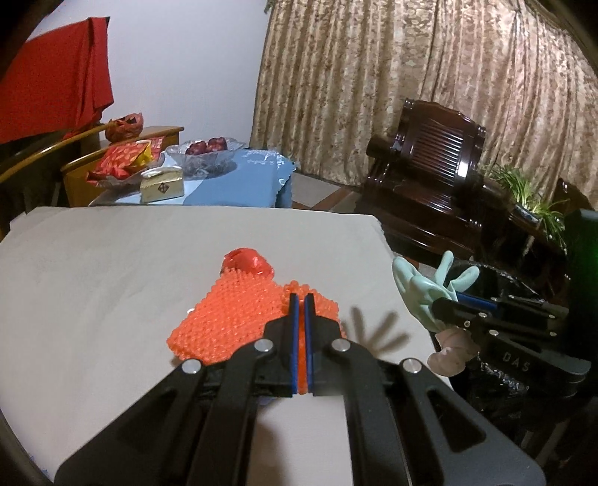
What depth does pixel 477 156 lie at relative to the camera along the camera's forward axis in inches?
49.59

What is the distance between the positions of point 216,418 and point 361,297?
1.025 ft

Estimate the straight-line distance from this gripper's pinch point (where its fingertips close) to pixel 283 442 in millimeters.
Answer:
158

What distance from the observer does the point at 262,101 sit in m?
2.159

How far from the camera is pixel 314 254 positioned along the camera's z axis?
40.7 centimetres

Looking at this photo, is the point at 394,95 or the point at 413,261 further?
the point at 394,95

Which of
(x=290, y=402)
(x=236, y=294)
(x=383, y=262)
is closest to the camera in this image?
(x=290, y=402)

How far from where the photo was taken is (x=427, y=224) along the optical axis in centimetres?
117.3

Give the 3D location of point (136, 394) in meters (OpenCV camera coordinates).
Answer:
(-0.181, 0.163, 0.161)

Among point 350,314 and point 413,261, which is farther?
point 413,261

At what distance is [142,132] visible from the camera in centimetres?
108.8

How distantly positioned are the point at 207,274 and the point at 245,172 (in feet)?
1.579

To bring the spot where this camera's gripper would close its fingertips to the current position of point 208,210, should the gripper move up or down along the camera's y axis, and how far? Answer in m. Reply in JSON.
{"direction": "up", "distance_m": 0.113}

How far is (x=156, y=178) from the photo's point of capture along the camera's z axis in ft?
1.580

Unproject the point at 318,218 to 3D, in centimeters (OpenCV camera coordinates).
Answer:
(3.7, -6.1, 51.2)

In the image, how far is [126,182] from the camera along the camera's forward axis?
0.470 m

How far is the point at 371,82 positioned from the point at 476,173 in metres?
1.191

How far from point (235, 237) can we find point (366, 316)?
0.268m

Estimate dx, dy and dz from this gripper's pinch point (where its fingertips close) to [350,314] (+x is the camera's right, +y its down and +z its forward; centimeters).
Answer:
(6.7, 6.1, 17.5)

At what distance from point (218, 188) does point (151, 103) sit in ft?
4.639

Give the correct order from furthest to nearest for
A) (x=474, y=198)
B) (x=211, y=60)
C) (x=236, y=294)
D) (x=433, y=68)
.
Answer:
(x=211, y=60), (x=433, y=68), (x=474, y=198), (x=236, y=294)

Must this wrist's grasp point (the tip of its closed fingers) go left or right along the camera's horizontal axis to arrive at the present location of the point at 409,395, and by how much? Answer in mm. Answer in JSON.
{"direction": "right", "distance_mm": 33}

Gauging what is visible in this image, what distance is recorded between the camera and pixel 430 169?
1496 millimetres

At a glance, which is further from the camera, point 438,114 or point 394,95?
point 394,95

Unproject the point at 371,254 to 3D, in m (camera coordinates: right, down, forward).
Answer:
(0.134, 0.017, 0.429)

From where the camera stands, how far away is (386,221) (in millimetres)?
1300

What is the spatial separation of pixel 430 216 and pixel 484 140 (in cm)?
91.0
